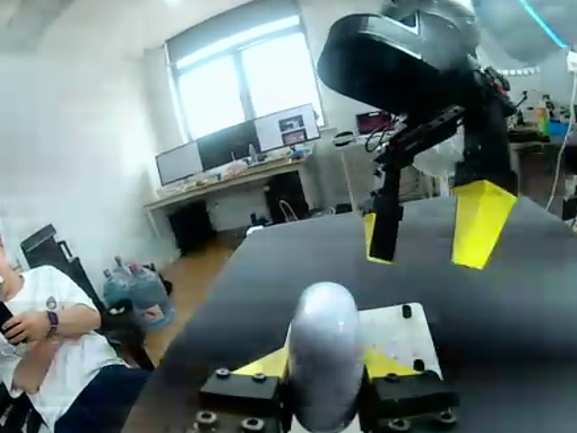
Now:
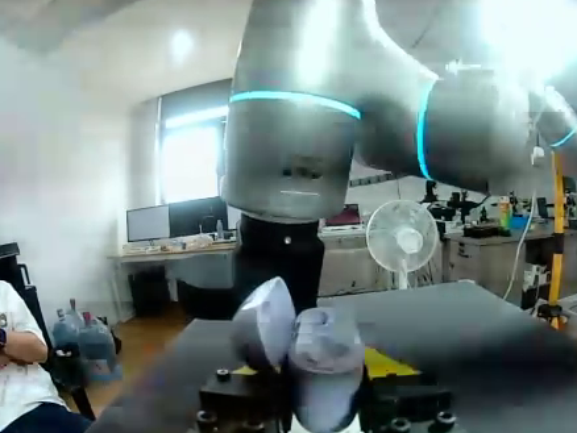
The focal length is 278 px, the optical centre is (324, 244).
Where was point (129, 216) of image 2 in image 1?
[159, 161]
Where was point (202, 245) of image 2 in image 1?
[237, 171]
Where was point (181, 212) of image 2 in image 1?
[210, 145]
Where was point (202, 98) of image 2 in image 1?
[210, 31]
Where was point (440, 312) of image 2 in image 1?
hidden
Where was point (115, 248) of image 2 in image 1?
[150, 194]
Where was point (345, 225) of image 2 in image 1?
[376, 132]
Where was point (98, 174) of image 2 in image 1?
[118, 131]
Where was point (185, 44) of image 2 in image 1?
out of view
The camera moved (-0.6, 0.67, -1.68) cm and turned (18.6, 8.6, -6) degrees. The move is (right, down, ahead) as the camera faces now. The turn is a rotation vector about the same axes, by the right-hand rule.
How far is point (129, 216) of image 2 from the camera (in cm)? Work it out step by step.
Match in image 1: (159, 161)
Lens distortion: too large to triangulate
Depth ≈ 243.5 cm
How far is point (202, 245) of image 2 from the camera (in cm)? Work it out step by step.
Match in image 1: (237, 171)
Lens distortion: too large to triangulate
Depth ≈ 218.0 cm
